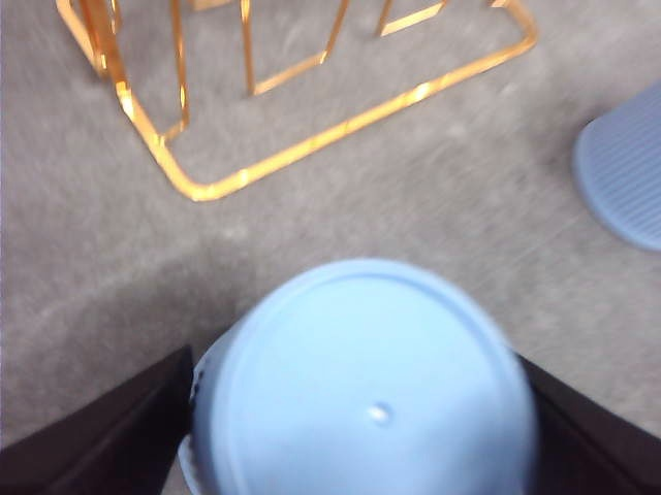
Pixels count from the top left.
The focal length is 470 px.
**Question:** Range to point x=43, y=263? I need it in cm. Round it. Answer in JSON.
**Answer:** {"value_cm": 18}

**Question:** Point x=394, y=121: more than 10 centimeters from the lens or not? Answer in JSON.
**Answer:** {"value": true}

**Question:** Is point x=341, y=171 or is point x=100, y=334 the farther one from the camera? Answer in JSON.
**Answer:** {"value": "point x=341, y=171"}

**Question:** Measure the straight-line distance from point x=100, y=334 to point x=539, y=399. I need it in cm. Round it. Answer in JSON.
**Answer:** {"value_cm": 15}

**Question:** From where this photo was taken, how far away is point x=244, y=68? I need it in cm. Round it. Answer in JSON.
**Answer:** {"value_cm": 23}

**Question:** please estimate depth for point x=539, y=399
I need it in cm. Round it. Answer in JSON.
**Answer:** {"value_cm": 10}

